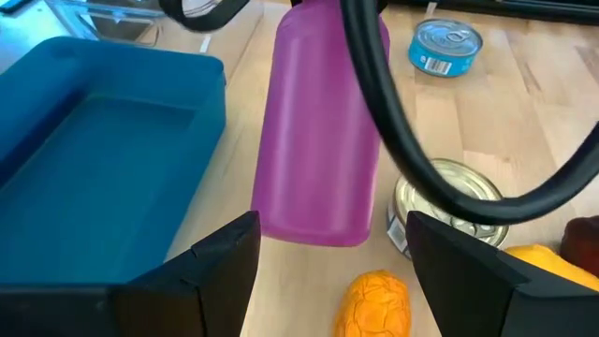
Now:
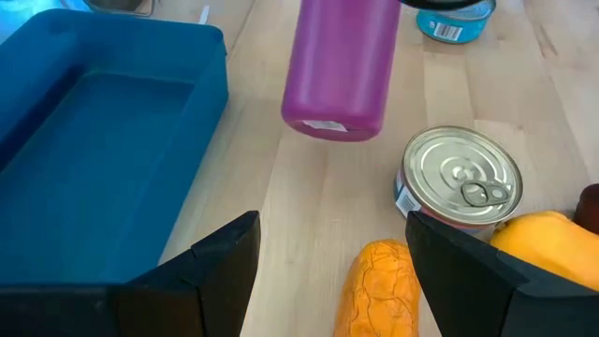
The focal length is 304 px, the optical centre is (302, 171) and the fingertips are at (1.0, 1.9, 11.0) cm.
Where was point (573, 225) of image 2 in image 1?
[558, 258]
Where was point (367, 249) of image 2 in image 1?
[359, 280]
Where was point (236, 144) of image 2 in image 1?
[233, 167]
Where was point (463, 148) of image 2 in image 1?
[453, 180]
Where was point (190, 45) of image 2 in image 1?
[191, 74]
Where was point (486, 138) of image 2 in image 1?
[474, 171]
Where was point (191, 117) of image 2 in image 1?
[191, 143]
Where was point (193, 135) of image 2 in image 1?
[192, 159]
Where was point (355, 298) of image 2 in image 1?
[346, 331]
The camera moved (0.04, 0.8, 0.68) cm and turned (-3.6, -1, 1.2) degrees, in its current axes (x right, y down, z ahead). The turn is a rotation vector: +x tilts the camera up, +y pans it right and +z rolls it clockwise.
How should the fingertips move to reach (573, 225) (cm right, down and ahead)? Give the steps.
In image 1: (558, 258)
Lens distortion: small
With the camera's turn undone = (558, 258) rotated by (3.6, 1, -1.2) degrees = (565, 233)
Parallax in x = 565 - 573 = -8 px, too small to triangulate
Depth by eye ~ 20.4 cm
Right of the camera ~ 18.5 cm
Down from the camera ~ 3.7 cm
From the fingertips = (right, down, depth) - fingertips = (18.5, 3.7, 20.4) - (1.0, 1.9, 11.0) = (17.5, 1.8, 9.4) cm
Between the fingers? no
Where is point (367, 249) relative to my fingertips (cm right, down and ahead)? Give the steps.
In image 1: (359, 280)
Lens distortion: small
With the camera's turn undone = (359, 280) rotated by (3.6, 1, -1.2) degrees = (365, 258)
Parallax in y = 258 - 249 = 9 px, too small to triangulate
Depth by eye ~ 19.8 cm
Right of the camera = (x - centre x) * depth / focal length = (367 - 302) * 19.8 / 304 = 4.2 cm
Down from the camera = (y - centre y) * depth / focal length = (249 - 171) * 19.8 / 304 = 5.1 cm
From the fingertips = (right, down, depth) - fingertips = (4.2, 5.1, 19.8) - (1.0, 1.9, 11.0) = (3.2, 3.2, 8.8) cm
Between the fingers? no
